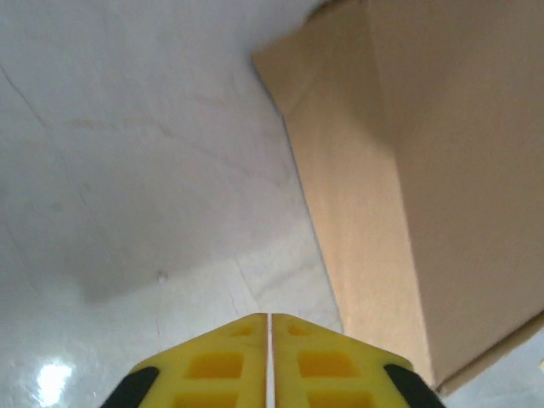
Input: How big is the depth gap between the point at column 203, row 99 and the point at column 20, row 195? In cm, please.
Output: 2.2 cm.
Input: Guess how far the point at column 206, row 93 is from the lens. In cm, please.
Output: 13.2 cm.
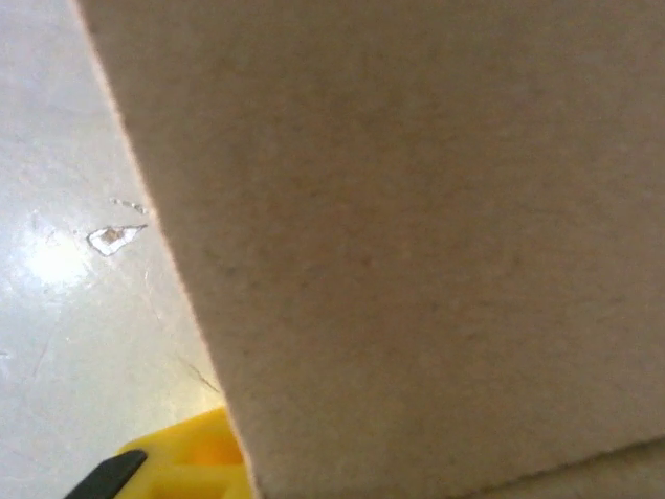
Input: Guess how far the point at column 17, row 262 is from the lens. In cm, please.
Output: 8.2 cm.
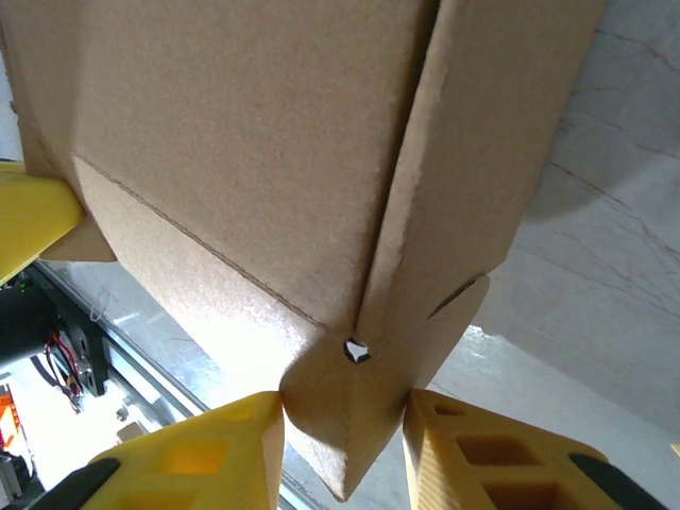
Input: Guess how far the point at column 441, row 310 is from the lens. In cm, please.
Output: 8.1 cm.
